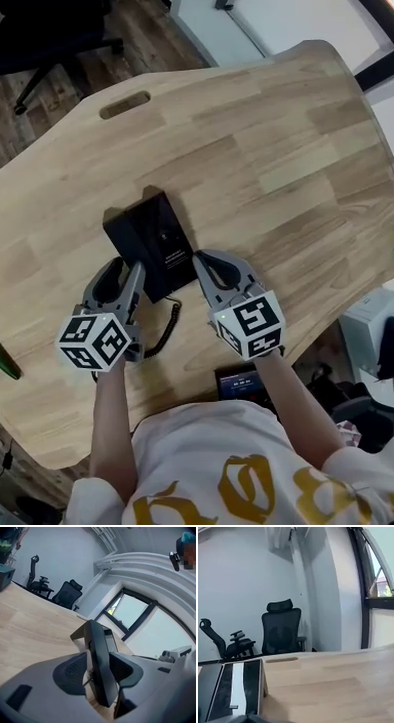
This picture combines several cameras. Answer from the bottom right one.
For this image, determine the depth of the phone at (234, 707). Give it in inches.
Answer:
The phone at (234, 707) sits about 4.6in away.
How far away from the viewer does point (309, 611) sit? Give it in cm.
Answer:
About 185.6cm.
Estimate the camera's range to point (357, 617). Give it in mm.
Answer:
About 1318mm from the camera.
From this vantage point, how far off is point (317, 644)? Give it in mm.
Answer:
Point (317, 644) sits about 2151mm away.
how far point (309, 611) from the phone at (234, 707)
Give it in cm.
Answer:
Straight line: 178.3cm.
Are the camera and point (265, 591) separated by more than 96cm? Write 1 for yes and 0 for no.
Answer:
1
